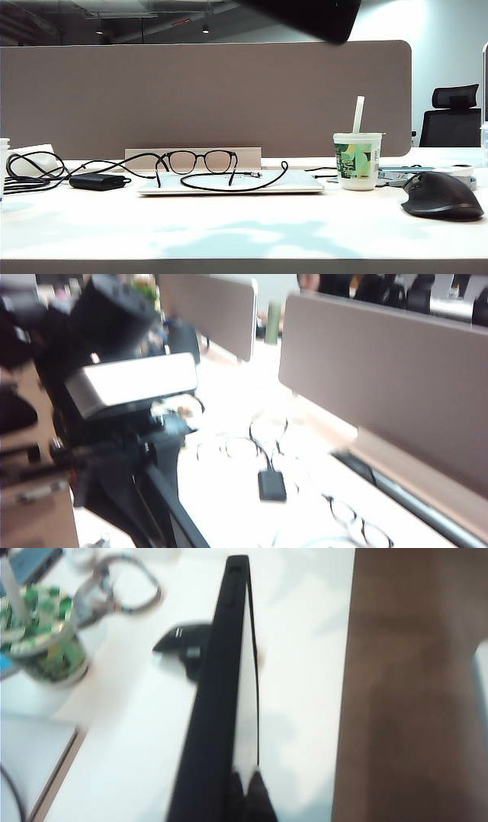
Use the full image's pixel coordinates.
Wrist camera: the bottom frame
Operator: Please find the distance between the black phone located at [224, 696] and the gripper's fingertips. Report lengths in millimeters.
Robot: I'd put it at 27 mm.
